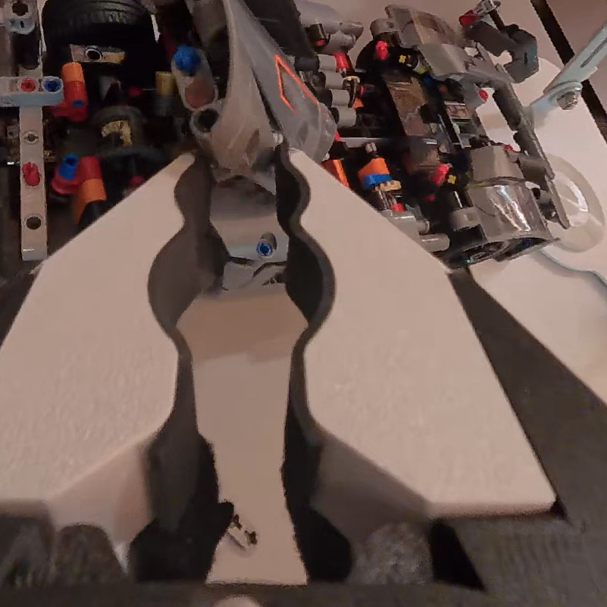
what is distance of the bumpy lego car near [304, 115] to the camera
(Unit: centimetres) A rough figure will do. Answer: 16 centimetres
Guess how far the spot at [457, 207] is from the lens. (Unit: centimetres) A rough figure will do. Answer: 26 centimetres
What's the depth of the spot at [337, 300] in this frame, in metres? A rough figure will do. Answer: 0.09 metres
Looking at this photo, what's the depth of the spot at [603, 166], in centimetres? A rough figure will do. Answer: 41 centimetres
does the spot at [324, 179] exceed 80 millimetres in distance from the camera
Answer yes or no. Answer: yes
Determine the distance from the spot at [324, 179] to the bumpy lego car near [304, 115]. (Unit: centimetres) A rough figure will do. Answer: 5 centimetres
